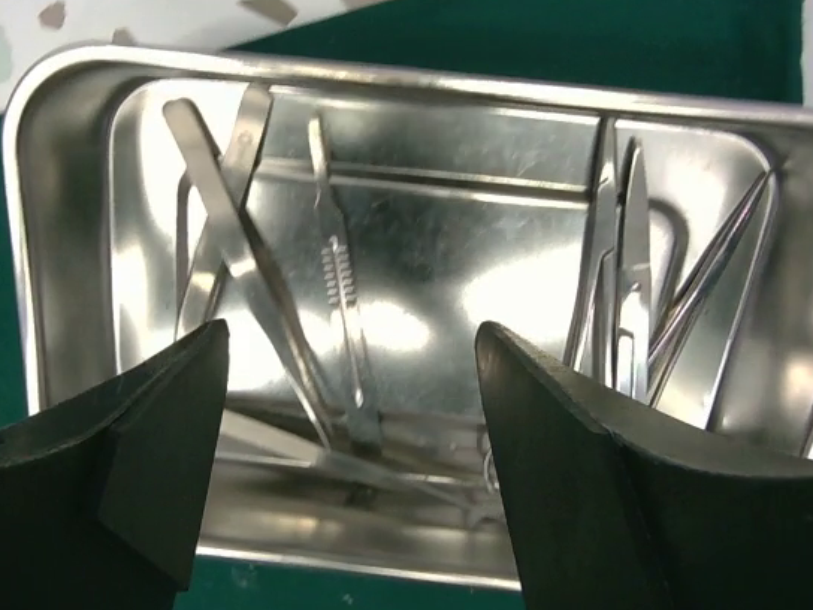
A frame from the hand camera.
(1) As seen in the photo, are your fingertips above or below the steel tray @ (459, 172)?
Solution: Below
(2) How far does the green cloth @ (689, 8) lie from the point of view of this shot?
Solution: 17.5 cm
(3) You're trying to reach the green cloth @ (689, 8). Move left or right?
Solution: Right
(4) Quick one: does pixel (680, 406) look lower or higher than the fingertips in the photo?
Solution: Lower
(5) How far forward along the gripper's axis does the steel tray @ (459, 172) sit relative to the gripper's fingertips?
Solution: 6.7 cm
